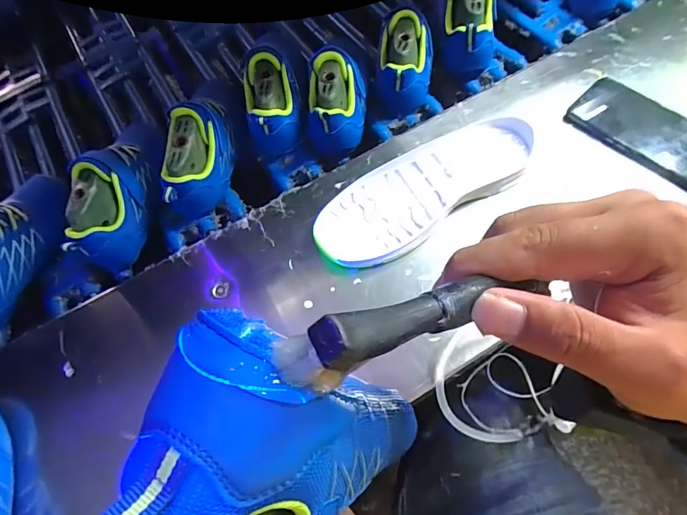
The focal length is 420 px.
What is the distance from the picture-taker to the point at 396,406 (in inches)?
8.07

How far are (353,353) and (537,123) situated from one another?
1.462 feet

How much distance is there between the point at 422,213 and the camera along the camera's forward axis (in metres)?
0.411

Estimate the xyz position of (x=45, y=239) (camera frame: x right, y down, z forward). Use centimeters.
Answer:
(-32.1, -2.0, 45.4)

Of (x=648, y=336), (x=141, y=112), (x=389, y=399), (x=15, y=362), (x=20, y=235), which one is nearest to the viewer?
(x=648, y=336)

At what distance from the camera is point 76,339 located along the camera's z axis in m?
0.396

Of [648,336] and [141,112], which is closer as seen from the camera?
[648,336]

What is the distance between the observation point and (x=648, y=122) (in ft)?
1.438

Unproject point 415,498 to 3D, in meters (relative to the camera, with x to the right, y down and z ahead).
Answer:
(0.078, 0.263, 0.460)

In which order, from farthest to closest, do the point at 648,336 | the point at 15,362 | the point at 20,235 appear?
the point at 20,235 → the point at 15,362 → the point at 648,336

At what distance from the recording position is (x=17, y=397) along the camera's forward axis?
37.0 centimetres

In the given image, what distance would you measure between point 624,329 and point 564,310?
20mm

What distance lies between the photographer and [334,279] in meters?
0.398

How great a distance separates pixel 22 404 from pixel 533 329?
0.427 m

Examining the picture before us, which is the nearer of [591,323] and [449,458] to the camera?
[591,323]

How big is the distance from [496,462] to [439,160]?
315mm

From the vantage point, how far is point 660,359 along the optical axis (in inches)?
5.33

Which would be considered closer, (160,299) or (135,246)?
(160,299)

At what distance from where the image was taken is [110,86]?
22.94 inches

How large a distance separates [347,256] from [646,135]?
0.336m

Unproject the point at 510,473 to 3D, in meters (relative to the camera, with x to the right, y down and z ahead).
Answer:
(0.166, 0.215, 0.421)

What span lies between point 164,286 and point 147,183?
0.420 ft

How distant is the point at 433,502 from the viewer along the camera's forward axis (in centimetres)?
44.6
